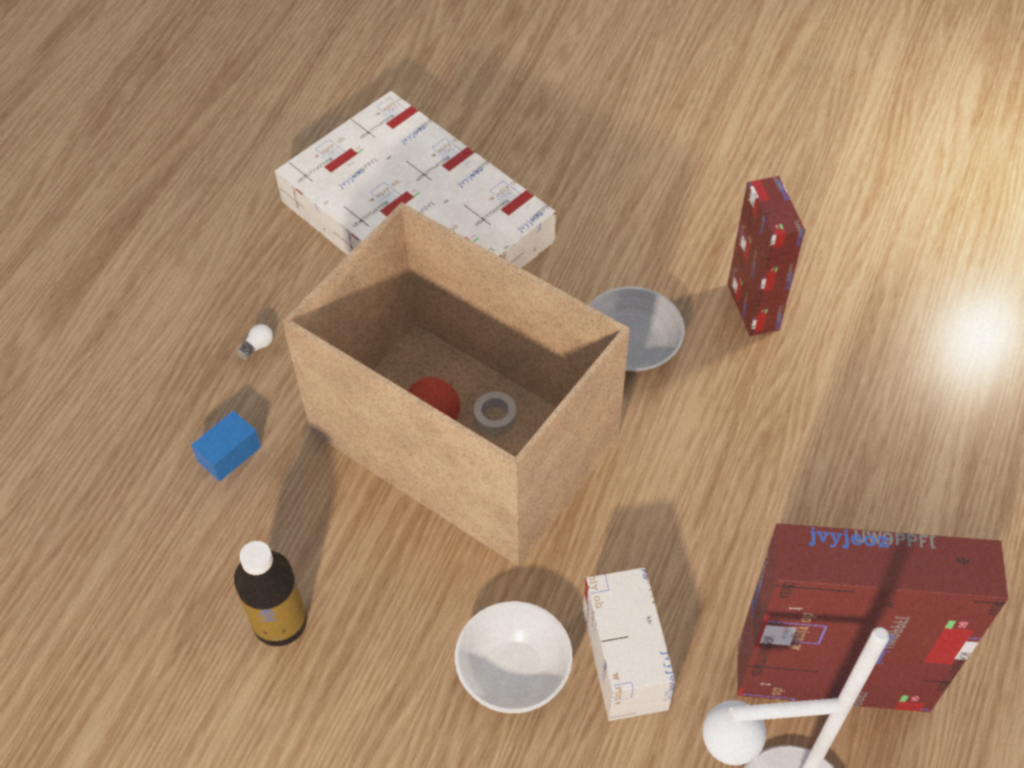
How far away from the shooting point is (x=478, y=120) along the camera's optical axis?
1.868m

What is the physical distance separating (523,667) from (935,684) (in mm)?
414

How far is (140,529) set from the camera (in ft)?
4.981

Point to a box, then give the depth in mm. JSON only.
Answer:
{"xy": [415, 175], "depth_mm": 1731}

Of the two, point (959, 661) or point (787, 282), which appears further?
point (787, 282)

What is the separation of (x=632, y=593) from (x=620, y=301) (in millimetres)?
427

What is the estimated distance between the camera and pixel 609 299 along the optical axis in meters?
1.661

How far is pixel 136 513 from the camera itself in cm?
153.0

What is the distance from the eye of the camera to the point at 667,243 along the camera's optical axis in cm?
174.1

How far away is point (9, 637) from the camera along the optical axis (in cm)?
144.7

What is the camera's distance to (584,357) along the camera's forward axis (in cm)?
147.9

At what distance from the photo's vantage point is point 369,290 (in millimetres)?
1521

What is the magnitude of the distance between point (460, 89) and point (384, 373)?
19.40 inches

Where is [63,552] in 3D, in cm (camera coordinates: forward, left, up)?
(150.3, 49.9, -18.8)

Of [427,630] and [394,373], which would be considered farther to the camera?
[394,373]

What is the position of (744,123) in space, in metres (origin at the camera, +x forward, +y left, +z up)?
(1.859, -0.320, 0.358)

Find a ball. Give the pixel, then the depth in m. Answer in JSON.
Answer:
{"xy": [733, 735], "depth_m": 1.111}

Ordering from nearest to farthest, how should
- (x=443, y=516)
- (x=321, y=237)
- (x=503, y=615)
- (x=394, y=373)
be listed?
1. (x=503, y=615)
2. (x=443, y=516)
3. (x=394, y=373)
4. (x=321, y=237)

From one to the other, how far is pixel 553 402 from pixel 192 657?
19.64 inches
